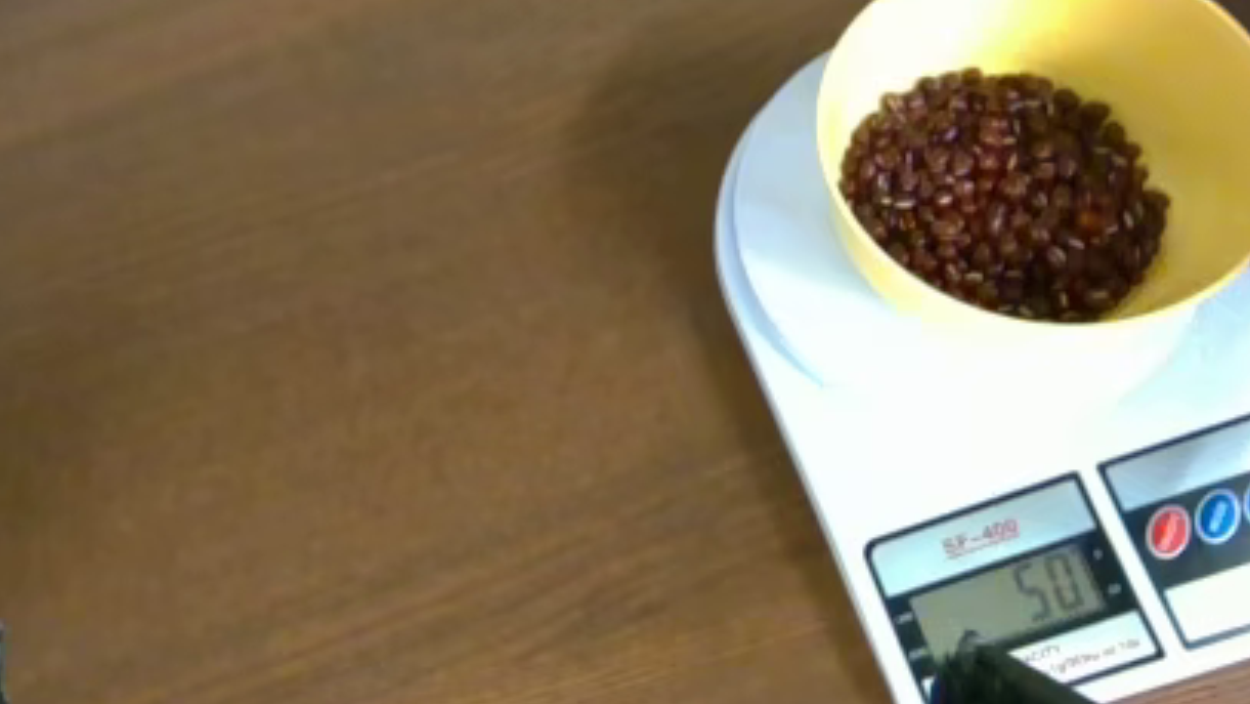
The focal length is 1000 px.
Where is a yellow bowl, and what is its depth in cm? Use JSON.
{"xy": [1070, 13], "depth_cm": 29.7}
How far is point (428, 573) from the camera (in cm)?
34.2
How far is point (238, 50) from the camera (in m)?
0.437
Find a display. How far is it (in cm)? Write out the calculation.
Location: (1027, 594)
Edge pixels: (923, 628), (1090, 576)
Size in the image = sqrt((1090 - 923)**2 + (628 - 576)**2) = 175 px
Physical size ~ 5.1 cm
Depth = focal length * physical size / size in the image = 1000 * 5.1 / 175 = 29.1 cm
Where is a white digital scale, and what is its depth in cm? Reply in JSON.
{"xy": [1150, 524], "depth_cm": 29.0}
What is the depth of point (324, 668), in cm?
33.7
